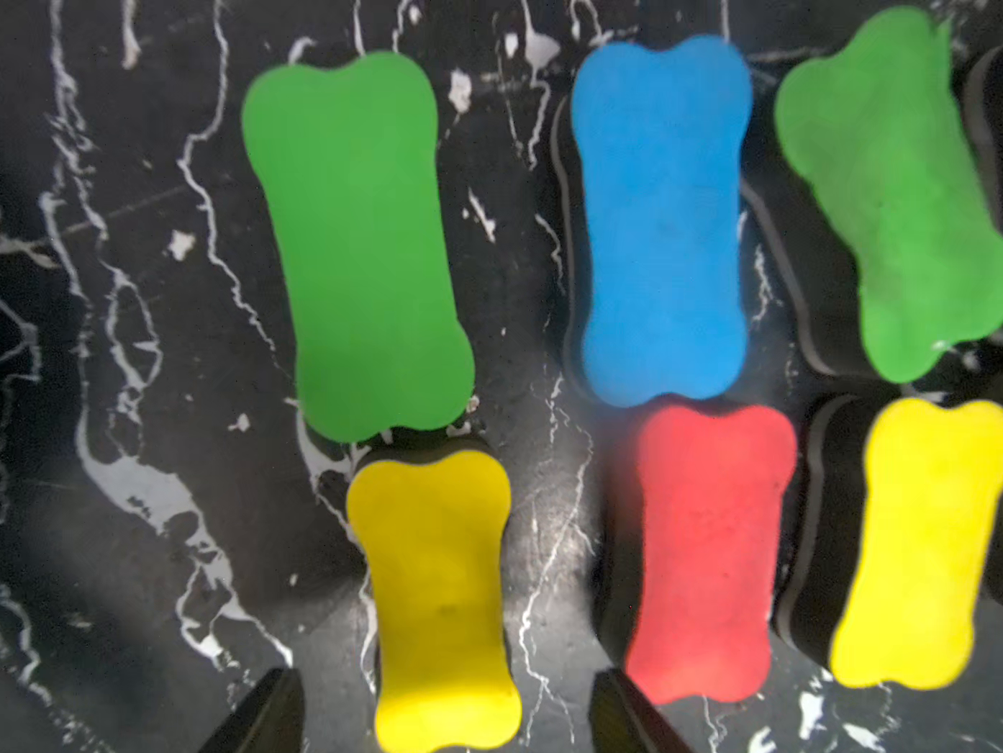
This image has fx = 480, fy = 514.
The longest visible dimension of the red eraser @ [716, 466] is 0.067 m.
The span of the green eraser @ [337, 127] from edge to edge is 0.034 m.
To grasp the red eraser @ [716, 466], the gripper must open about 0.034 m.
